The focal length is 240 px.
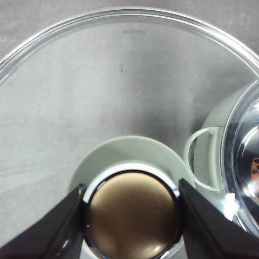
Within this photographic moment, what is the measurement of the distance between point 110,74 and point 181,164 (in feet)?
1.094

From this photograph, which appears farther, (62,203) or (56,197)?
(56,197)

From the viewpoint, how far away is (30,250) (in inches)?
2.54

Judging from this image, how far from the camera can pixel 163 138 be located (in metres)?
0.409

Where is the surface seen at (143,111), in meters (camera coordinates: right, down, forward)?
(0.024, -0.031, 0.419)

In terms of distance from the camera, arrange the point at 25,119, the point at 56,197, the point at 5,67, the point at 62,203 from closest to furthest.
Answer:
the point at 62,203, the point at 5,67, the point at 56,197, the point at 25,119

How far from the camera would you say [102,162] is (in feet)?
0.384

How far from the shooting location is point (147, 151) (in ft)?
0.385

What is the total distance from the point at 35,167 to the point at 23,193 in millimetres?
44

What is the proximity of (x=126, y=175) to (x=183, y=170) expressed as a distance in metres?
0.043

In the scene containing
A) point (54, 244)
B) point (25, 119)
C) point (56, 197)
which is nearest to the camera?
point (54, 244)

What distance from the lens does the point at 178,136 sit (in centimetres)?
40.8

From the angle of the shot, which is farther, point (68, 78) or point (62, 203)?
point (68, 78)

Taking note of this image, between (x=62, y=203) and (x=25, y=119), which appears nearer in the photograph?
(x=62, y=203)

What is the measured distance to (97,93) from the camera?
430 mm

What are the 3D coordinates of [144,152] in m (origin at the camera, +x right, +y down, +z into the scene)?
(0.007, 0.011, 0.117)

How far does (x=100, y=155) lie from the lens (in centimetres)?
12.1

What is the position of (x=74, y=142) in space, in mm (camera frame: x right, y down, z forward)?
(-93, 21, 416)

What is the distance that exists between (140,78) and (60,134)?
0.168m

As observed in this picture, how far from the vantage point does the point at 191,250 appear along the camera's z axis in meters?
0.087

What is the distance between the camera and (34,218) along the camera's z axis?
396mm

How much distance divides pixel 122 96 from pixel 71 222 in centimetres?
35.5

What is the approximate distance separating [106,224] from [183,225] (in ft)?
0.097
